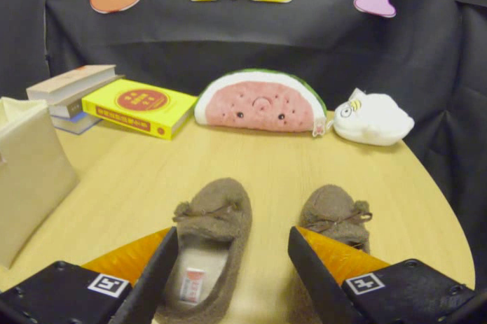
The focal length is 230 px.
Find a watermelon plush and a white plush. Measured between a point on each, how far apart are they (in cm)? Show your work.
Watermelon plush: pixel (259, 99), depth ≈ 47.9 cm
White plush: pixel (371, 122), depth ≈ 44.1 cm
Gap across the image ≈ 25.6 cm
Depth gap = 47.9 − 44.1 = 3.8 cm
Distance = √(gap across the image² + depth gap²) = √(25.6² + 3.8²) = 25.9 cm
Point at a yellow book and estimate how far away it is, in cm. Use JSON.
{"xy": [141, 106], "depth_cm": 51.1}
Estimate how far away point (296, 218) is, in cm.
29.1
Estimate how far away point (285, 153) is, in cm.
46.0
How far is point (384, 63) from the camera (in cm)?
65.4
